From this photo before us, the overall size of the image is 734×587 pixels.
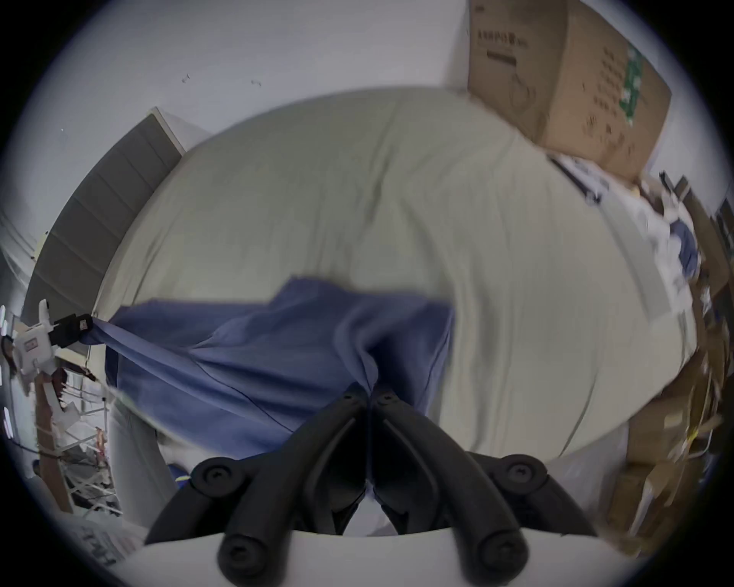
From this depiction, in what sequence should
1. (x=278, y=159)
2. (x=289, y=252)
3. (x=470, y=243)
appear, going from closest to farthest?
(x=470, y=243)
(x=289, y=252)
(x=278, y=159)

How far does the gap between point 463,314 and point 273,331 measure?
205 millimetres

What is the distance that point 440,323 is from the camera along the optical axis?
208mm

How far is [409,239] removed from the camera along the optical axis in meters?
0.26

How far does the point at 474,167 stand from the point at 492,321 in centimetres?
28.1

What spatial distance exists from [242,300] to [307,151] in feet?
1.16

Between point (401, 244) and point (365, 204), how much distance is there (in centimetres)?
8.7

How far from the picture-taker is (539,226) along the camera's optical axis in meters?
0.25

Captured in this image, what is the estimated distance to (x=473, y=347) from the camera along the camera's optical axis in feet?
0.64

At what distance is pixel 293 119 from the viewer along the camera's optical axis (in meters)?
0.54

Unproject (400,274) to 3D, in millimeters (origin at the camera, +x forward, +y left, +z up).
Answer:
(236, -37, 21)

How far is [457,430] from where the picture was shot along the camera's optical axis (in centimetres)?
16.4

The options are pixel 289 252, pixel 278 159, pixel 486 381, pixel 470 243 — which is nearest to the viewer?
pixel 486 381

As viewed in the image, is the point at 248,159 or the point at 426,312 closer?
the point at 426,312

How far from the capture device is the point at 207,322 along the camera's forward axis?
0.24 meters

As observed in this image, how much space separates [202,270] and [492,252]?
0.43 metres

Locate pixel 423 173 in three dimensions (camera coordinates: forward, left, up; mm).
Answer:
(310, -91, 195)

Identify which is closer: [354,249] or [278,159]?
[354,249]

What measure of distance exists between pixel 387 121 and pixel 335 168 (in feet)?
0.80

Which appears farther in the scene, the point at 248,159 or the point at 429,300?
the point at 248,159

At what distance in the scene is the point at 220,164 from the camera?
48.0cm

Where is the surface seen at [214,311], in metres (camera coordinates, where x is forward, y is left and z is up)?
(0.250, 0.208, -0.024)

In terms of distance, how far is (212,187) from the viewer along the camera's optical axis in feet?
1.36
